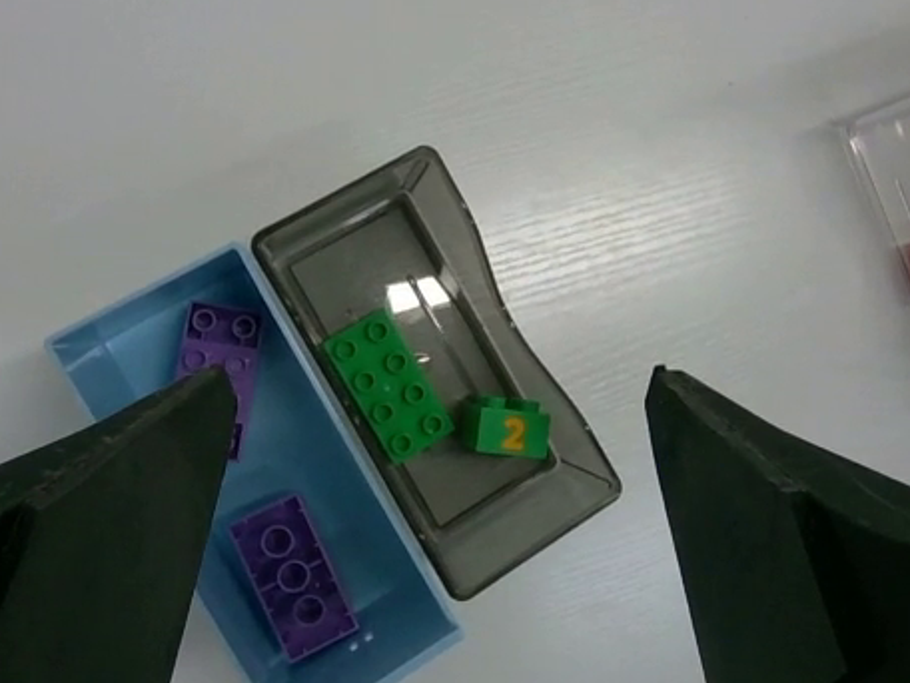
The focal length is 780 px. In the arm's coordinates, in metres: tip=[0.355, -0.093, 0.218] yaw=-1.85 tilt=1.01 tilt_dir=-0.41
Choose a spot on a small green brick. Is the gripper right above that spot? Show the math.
Small green brick: pixel (370, 356)
Going straight down, the gripper lands at: (364, 388)
Error right in the image ≈ 0.002 m
Error up in the image ≈ 0.013 m
Image right, in the arm's axes = (cos(yaw), sin(yaw)) = (cos(-1.85), sin(-1.85)) = (-0.276, -0.961)
Image up, in the arm's axes = (-sin(yaw), cos(yaw)) = (0.961, -0.276)
Move = error right × image right + error up × image up = 0.002 × (-0.276, -0.961) + 0.013 × (0.961, -0.276) = (0.012, -0.006) m
Target = tip + move = (0.355, -0.093) + (0.012, -0.006) = (0.367, -0.099) m
Length of the move = √(0.012² + (-0.006)²) = 0.013 m
Lined up (within 0.02 m)? 0.013 < 0.02, so yes
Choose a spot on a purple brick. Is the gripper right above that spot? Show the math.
Purple brick: pixel (276, 542)
Going straight down, the gripper lands at: (364, 388)
Error right in the image ≈ -0.036 m
Error up in the image ≈ -0.061 m
Image right, in the arm's axes = (cos(yaw), sin(yaw)) = (cos(-1.85), sin(-1.85)) = (-0.276, -0.961)
Image up, in the arm's axes = (-sin(yaw), cos(yaw)) = (0.961, -0.276)
Move = error right × image right + error up × image up = -0.036 × (-0.276, -0.961) + (-0.061) × (0.961, -0.276) = (-0.049, 0.051) m
Target = tip + move = (0.355, -0.093) + (-0.049, 0.051) = (0.306, -0.042) m
Length of the move = √((-0.049)² + 0.051²) = 0.071 m
Lined up (within 0.02 m)? 0.071 ≥ 0.02, so no
